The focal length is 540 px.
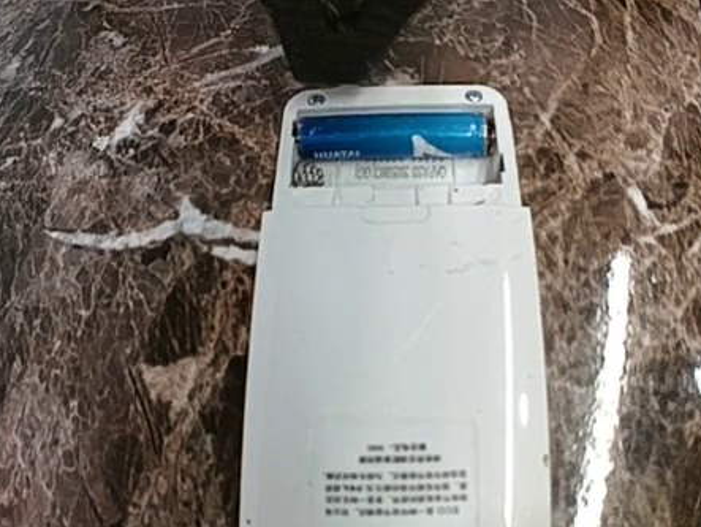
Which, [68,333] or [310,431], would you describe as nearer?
[310,431]

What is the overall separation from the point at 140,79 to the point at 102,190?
0.133 ft

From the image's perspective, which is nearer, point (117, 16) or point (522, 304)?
point (522, 304)

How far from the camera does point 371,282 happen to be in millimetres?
101

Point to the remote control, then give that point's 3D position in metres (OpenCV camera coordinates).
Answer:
(391, 447), at (0.007, 0.031, 0.088)

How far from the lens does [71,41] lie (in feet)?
0.573

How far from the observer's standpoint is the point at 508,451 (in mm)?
85

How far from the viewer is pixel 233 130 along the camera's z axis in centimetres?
14.2

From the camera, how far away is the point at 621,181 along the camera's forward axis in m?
0.120

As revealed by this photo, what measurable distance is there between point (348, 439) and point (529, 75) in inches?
4.16

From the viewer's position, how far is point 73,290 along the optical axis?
131mm

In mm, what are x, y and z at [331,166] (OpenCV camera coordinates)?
(-4, -22, 121)

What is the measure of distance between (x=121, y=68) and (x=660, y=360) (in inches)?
6.95

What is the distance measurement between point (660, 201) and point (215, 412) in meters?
0.115

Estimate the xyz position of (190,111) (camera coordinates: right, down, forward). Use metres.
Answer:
(-0.046, -0.044, 0.148)

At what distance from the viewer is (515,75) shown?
0.137m

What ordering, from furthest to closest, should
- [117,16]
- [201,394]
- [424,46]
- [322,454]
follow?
1. [117,16]
2. [424,46]
3. [201,394]
4. [322,454]

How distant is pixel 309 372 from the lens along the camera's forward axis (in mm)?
96
